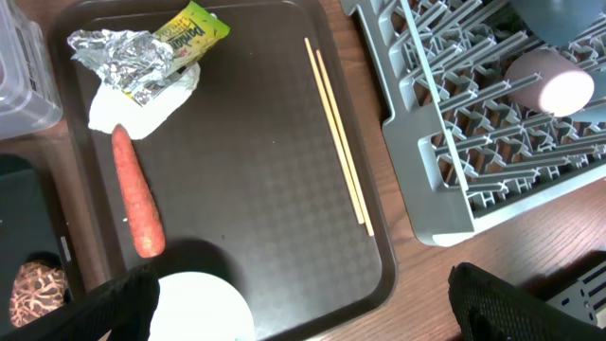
Operator: Suppose the image is a map with north at the bottom. Is the carrot north of the yellow packet seen at (194,29)?
Robot: Yes.
Operator: If the left and right halves of the photo were swapped, would the carrot end up in the right half?
Robot: Yes.
